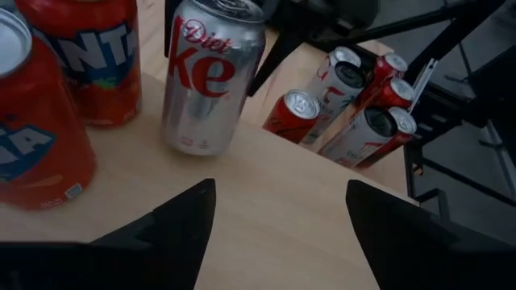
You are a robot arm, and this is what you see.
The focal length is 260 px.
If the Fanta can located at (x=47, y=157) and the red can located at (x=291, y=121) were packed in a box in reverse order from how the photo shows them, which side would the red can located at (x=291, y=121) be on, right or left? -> Left.
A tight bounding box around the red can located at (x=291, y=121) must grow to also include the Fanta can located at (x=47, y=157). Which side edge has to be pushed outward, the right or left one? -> Left.
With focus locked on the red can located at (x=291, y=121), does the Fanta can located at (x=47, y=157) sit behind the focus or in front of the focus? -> In front of the focus.
